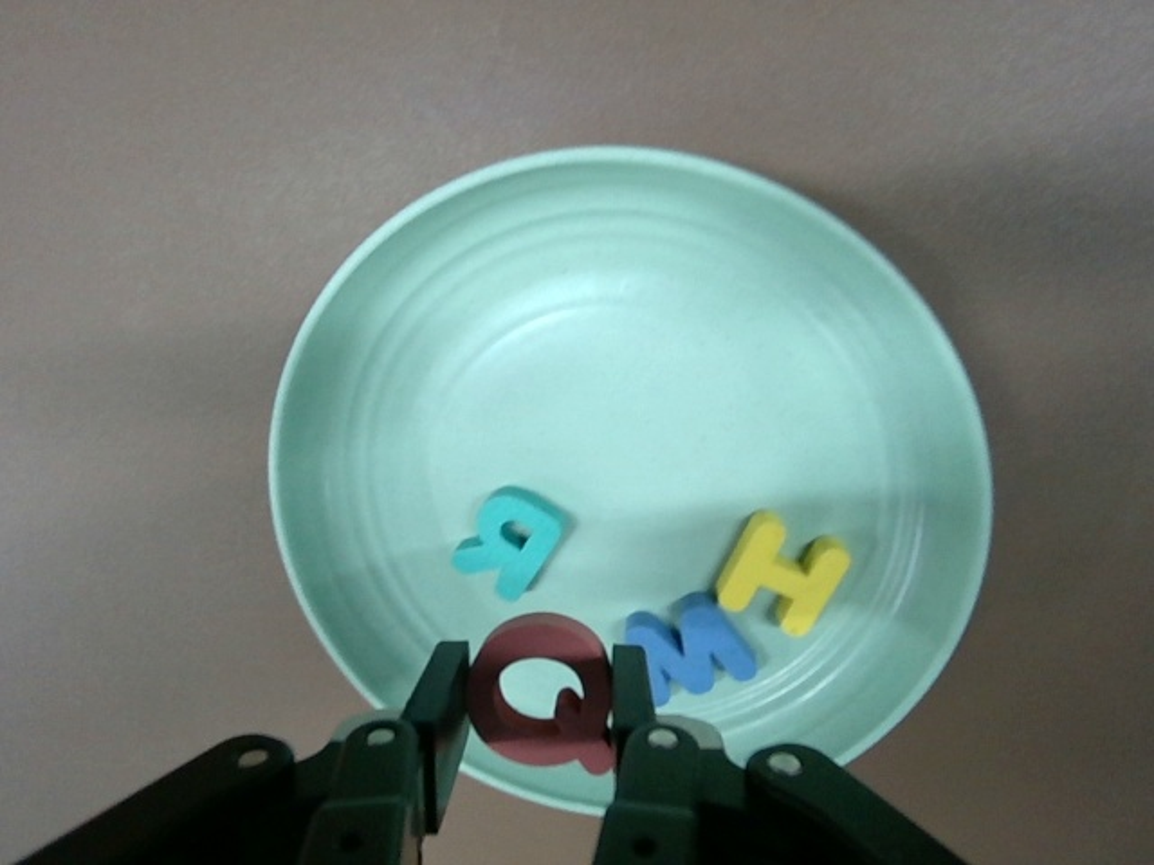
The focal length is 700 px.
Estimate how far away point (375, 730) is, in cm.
11.8
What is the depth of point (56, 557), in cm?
26.6
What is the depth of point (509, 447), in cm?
21.4
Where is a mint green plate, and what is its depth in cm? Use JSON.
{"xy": [642, 337], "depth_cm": 19.7}
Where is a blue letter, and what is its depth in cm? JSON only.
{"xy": [707, 644], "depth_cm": 21.4}
